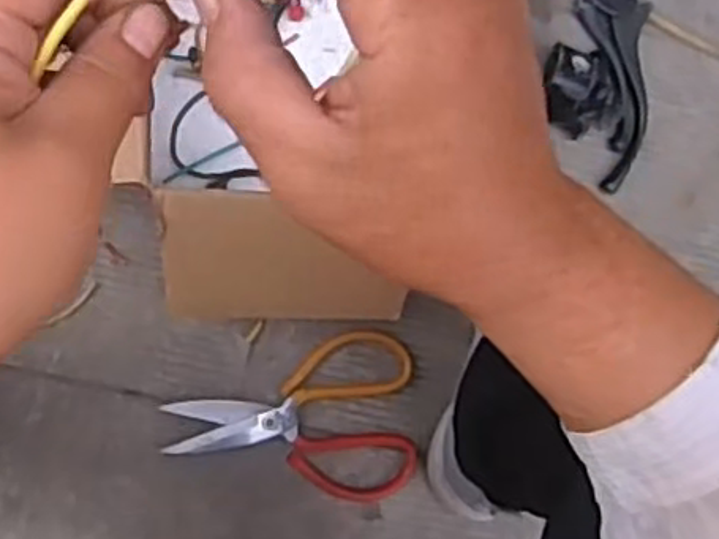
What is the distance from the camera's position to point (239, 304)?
716 millimetres

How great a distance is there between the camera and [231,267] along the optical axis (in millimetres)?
696

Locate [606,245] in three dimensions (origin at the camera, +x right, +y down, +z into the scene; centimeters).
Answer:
(6.9, -0.7, 27.7)

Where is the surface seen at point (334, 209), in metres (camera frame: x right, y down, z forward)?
(-0.007, -0.015, 0.251)

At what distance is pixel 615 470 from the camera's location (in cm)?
29.5

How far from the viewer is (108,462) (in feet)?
2.519

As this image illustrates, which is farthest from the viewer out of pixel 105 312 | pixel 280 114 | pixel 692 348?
pixel 105 312

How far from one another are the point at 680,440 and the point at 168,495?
565mm

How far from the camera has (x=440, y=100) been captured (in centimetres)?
23.2

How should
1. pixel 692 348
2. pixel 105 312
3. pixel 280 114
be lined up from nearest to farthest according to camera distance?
pixel 280 114 < pixel 692 348 < pixel 105 312

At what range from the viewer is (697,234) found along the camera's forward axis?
2.800 ft

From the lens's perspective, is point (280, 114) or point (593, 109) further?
point (593, 109)

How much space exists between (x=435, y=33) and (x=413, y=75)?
0.011m

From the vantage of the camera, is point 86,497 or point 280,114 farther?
point 86,497

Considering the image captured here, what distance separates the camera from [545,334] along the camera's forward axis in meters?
0.271

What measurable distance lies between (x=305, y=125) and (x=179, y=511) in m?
0.590

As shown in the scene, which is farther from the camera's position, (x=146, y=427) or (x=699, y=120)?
(x=699, y=120)

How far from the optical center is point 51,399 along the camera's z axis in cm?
75.8

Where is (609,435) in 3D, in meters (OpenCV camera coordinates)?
(0.072, 0.048, 0.286)

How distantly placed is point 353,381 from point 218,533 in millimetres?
161

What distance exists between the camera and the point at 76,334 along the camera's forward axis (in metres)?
0.760

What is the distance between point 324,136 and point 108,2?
7.7cm

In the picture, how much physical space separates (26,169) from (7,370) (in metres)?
0.552
